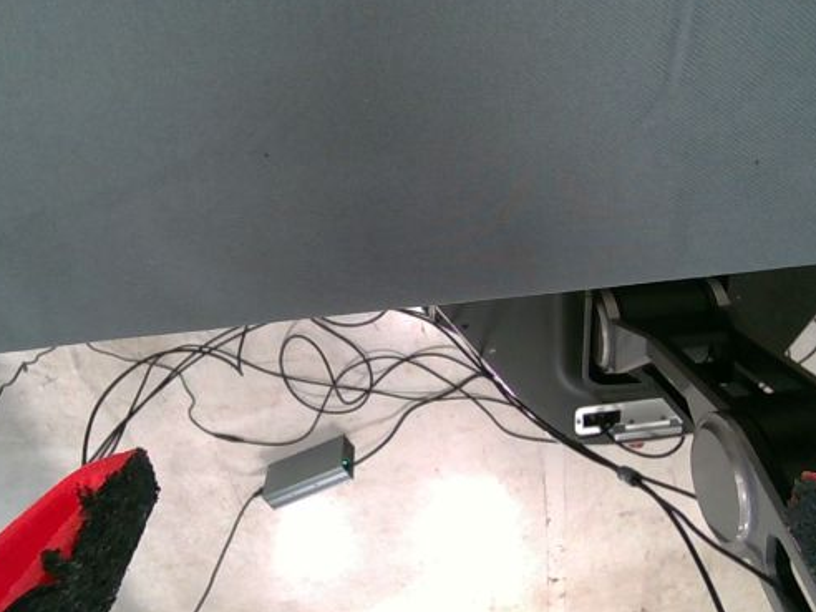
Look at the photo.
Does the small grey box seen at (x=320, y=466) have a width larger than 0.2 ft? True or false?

True

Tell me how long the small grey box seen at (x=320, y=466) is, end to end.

About 0.8 ft

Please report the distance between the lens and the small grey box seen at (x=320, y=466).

About 4.9 ft

